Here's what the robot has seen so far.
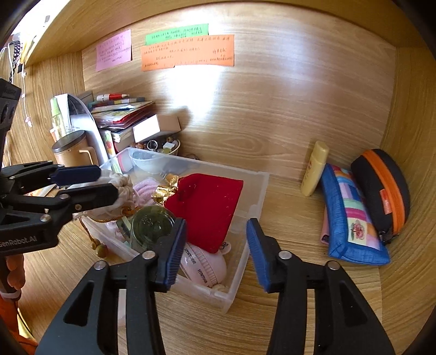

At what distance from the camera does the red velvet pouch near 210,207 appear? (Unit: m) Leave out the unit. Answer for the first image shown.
0.157
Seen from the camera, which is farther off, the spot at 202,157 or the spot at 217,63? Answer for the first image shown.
spot at 202,157
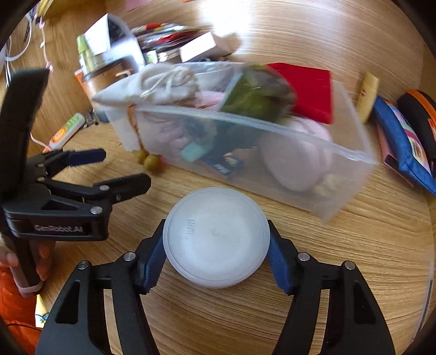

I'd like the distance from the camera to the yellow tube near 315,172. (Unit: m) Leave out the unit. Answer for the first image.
0.255
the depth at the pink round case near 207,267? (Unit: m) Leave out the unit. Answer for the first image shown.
0.131
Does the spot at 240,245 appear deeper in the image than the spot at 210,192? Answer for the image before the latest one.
Yes.
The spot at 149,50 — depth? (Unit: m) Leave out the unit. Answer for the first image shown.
0.260
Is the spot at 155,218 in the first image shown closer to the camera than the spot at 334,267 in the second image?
No.
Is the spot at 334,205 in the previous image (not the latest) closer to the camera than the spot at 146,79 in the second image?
No.
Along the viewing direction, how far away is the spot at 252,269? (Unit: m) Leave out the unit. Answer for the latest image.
0.085
